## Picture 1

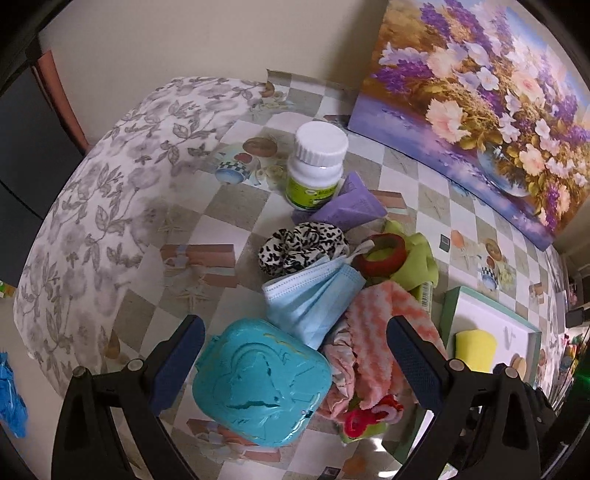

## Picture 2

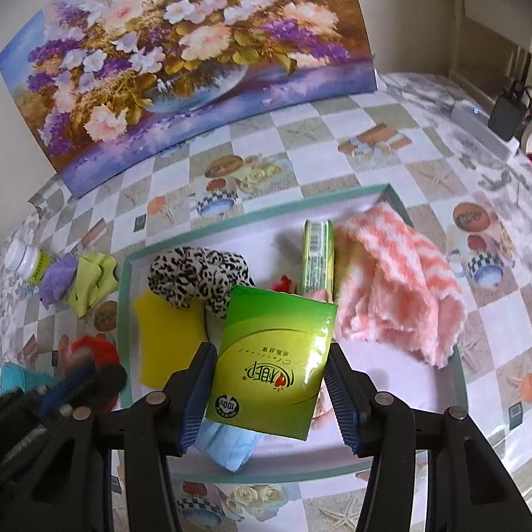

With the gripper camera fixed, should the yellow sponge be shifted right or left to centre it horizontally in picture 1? left
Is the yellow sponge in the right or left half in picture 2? left
